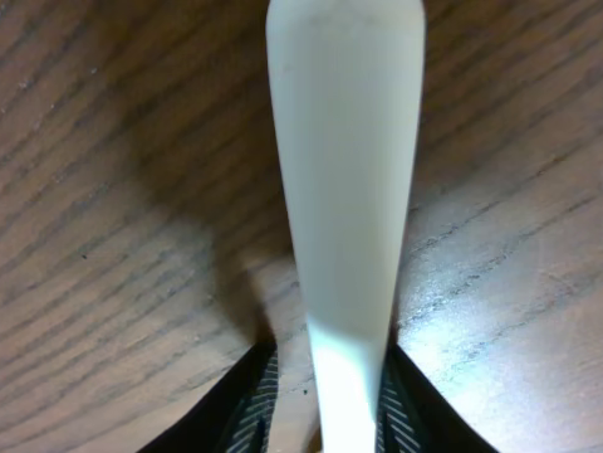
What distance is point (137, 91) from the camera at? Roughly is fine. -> about 67 millimeters
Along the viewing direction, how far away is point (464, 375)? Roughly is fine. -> about 93 millimeters
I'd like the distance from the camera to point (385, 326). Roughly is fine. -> about 84 millimeters
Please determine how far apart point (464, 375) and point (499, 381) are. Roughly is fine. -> about 9 millimeters
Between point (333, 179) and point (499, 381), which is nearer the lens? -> point (333, 179)
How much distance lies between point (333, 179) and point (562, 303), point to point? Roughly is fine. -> about 56 millimeters
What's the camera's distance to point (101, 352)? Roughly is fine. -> about 98 millimeters
